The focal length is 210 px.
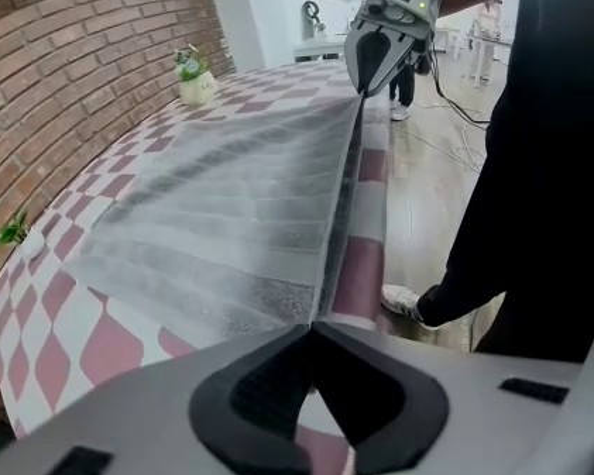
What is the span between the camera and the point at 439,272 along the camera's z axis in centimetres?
93.7

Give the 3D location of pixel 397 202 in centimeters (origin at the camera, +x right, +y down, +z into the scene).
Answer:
(63.5, -21.7, 125.0)

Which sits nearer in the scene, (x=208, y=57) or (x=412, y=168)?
(x=208, y=57)

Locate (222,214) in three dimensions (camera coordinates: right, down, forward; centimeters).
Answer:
(-7.4, -2.2, 20.3)

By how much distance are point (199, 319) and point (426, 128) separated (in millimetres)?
2304

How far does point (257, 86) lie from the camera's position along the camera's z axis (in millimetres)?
544

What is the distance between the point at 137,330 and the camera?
16.0 centimetres

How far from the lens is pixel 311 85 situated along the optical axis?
0.460m

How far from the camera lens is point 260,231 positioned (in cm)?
18.2

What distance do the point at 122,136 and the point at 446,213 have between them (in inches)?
64.21

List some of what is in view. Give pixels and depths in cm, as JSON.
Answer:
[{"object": "towel", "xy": [233, 217], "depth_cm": 19.7}]

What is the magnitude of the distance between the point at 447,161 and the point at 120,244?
190.9 centimetres

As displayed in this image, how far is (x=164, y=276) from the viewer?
0.555ft

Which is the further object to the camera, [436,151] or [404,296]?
[436,151]

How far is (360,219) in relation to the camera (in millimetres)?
185

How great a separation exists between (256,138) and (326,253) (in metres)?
0.222

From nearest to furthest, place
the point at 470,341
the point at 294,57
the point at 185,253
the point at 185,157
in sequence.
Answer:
the point at 185,253 < the point at 185,157 < the point at 470,341 < the point at 294,57

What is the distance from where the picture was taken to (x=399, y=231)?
1.124 m
